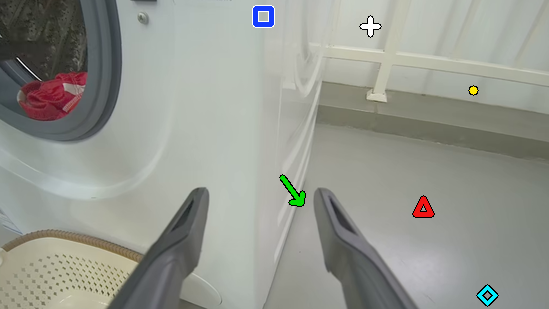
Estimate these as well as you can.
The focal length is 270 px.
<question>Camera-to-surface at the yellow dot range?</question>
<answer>That's 1.029 metres.</answer>
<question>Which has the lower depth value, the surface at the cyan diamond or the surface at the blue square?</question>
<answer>The surface at the blue square is nearer the lens.</answer>
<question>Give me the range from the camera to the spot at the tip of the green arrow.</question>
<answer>Around 0.628 metres.</answer>
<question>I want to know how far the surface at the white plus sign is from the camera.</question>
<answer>Approximately 0.908 metres.</answer>
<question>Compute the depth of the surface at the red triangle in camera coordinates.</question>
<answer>Close to 0.665 metres.</answer>
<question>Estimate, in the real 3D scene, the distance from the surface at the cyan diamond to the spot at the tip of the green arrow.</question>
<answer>I get 0.369 metres.</answer>
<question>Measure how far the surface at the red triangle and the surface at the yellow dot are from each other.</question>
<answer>Approximately 0.640 metres.</answer>
